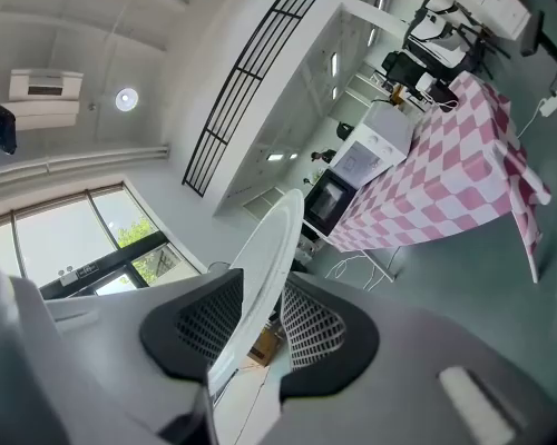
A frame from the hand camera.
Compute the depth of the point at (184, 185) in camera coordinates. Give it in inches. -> 169.5in
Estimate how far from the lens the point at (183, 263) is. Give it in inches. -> 136.8in
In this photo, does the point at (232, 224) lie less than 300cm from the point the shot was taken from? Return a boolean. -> false
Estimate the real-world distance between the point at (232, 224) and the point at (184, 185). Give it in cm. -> 183.4cm
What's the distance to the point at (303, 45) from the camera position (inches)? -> 73.3in
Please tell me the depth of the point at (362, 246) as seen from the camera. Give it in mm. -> 997mm
